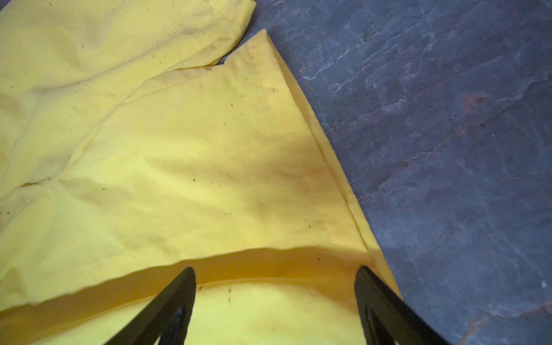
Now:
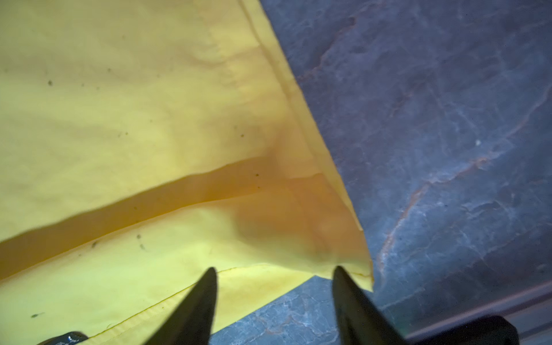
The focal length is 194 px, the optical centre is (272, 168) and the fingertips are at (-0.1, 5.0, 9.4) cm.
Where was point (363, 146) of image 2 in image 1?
[415, 262]
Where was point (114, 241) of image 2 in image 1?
[213, 290]
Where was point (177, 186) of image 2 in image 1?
[257, 256]
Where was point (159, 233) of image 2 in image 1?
[243, 293]
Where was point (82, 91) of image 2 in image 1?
[209, 185]
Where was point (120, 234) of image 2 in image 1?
[217, 285]
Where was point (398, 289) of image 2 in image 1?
out of view
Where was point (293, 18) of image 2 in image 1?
[359, 158]
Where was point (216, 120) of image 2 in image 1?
[292, 213]
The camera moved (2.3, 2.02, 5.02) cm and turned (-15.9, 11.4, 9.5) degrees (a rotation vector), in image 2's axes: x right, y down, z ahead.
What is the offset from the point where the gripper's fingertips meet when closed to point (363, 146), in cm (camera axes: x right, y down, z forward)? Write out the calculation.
In image 1: (415, 262)
Lens distortion: small, but non-square pixels can throw off triangulation
Depth ~ 13.6 cm
Right of the camera = (x - centre x) * depth / focal length = (363 - 272) * 13.6 / 194 = 6.4 cm
Down from the camera = (y - centre y) * depth / focal length = (146 - 168) * 13.6 / 194 = -1.5 cm
From the fingertips = (right, down, depth) - fingertips = (6.4, -1.5, 13.6) - (-0.1, 5.0, 9.4) = (6.5, -6.5, 4.2) cm
Between the fingers? no
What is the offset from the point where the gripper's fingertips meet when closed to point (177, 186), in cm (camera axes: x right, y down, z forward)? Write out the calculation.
In image 1: (257, 256)
Lens distortion: small
With the camera's turn undone = (257, 256) rotated by (15.9, -11.4, -9.5) degrees = (230, 203)
Parallax in x = 230 - 177 = 53 px
Pixels from centre = 230 - 272 = -42 px
Depth = (focal length * move right - pixels from centre * move ahead) / parallax = (194 * 2.3 - (-42) * 5.02) / 53 = (446.2 - (-210.84)) / 53 = 657.04 / 53 = 12.4 cm
Right of the camera = (x - centre x) * depth / focal length = (177 - 272) * 12.4 / 194 = -6.1 cm
Down from the camera = (y - centre y) * depth / focal length = (186 - 168) * 12.4 / 194 = 1.2 cm
From the fingertips = (right, down, depth) - fingertips = (-6.1, 1.2, 12.4) - (-0.1, 5.0, 9.4) = (-6.0, -3.8, 3.0) cm
Between the fingers? no
